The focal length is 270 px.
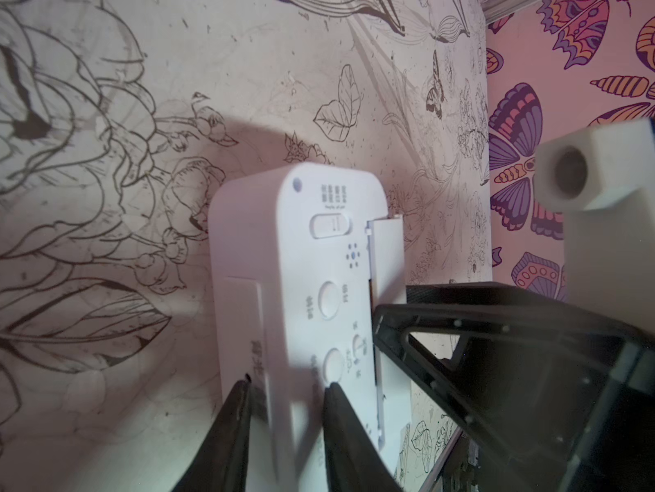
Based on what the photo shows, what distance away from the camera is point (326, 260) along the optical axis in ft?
0.322

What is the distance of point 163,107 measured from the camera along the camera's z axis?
3.78 inches

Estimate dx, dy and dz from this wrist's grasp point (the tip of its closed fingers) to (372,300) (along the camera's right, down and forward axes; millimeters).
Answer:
(32, -27, 29)

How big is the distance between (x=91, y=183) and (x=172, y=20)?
2.73 inches

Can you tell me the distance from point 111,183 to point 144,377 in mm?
64

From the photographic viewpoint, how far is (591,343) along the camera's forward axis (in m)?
0.108

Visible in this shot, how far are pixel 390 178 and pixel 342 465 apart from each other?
0.218 m

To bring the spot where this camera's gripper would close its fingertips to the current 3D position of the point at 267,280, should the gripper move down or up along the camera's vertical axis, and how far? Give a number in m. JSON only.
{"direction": "up", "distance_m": 0.039}

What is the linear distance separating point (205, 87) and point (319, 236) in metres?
0.079

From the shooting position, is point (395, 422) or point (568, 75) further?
point (568, 75)

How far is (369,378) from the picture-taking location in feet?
0.392

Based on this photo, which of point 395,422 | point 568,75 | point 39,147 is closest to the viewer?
point 39,147

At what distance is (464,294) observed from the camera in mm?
160

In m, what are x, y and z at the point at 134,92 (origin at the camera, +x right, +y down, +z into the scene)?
(-0.069, -0.051, 0.088)

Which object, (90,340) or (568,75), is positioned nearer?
(90,340)

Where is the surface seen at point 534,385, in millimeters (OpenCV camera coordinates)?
(76, 49, 116)

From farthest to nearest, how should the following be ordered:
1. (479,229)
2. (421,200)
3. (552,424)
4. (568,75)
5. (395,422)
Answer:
(568,75), (479,229), (421,200), (395,422), (552,424)

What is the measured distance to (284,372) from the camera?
0.274 feet

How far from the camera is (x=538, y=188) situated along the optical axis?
6.09 inches

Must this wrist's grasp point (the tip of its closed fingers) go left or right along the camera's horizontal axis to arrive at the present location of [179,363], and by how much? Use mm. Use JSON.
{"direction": "left", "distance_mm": 43}

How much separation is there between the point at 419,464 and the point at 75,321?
0.333 m

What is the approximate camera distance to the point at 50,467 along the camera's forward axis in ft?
0.227

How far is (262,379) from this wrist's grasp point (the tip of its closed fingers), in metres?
0.014

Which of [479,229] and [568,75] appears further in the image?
[568,75]

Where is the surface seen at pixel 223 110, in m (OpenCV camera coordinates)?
(-0.047, -0.057, 0.117)

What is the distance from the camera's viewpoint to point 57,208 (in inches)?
2.78

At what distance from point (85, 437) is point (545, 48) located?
2.885 ft
